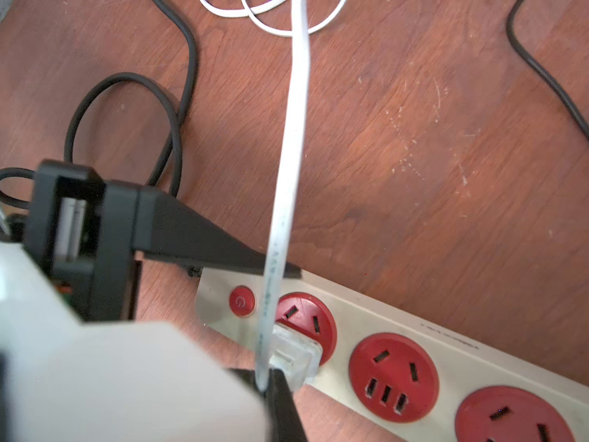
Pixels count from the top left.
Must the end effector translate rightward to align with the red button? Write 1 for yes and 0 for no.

0

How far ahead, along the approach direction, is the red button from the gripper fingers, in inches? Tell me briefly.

To be level with the red button, the gripper must still advance 2.2 inches.

